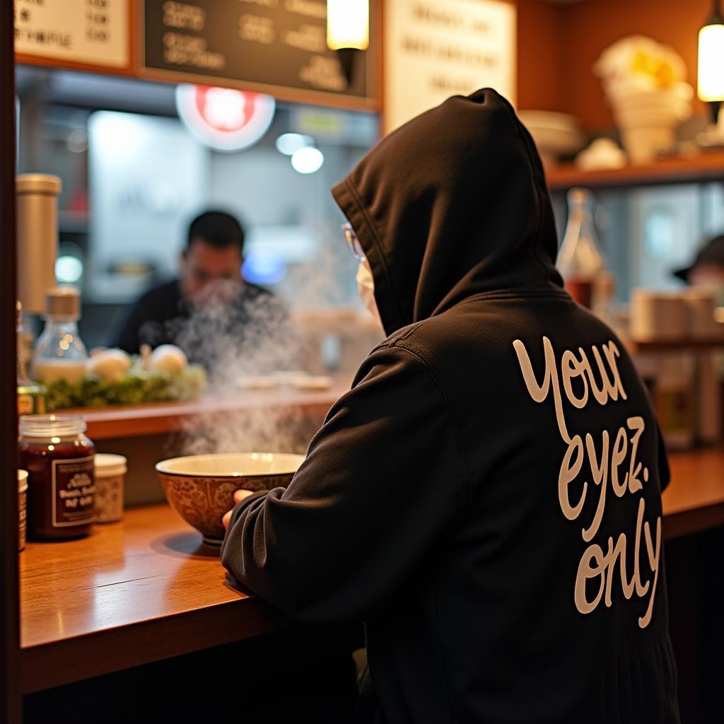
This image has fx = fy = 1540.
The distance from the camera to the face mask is 2.08 meters.
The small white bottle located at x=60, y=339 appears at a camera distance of 2.45 meters.
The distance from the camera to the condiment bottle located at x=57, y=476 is 2.09 meters.
